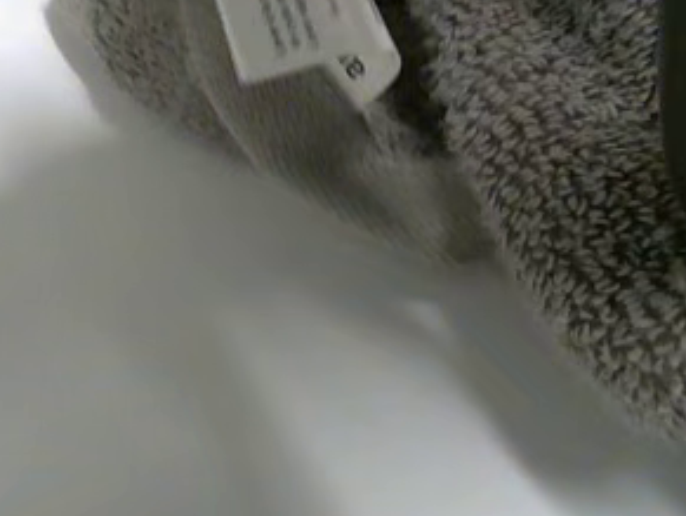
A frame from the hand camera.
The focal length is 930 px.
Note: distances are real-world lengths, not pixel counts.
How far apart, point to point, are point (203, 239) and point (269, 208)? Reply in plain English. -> Estimated: 18 millimetres.
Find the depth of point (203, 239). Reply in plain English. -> That's 223 millimetres.
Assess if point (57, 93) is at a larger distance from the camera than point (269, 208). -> Yes
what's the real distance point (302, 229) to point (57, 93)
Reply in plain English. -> About 98 millimetres.
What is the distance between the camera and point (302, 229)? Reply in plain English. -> Its depth is about 221 millimetres.
